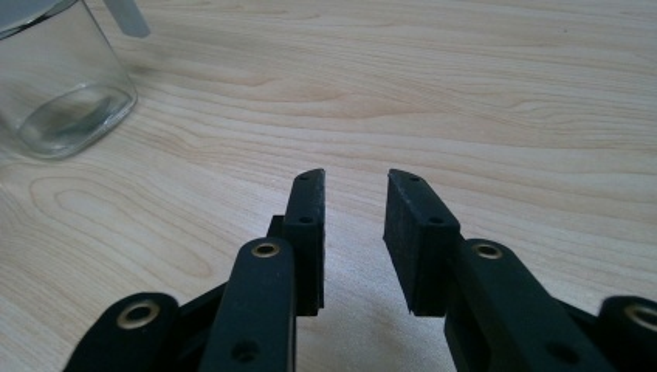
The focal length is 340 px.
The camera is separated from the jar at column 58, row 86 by 17.8 centimeters.
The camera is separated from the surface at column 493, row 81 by 20.7 centimeters.
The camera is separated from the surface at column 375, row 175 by 16.6 centimeters.
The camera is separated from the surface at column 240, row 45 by 26.3 centimeters.
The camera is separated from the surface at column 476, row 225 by 14.4 centimeters.
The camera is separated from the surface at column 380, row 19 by 27.4 centimeters.
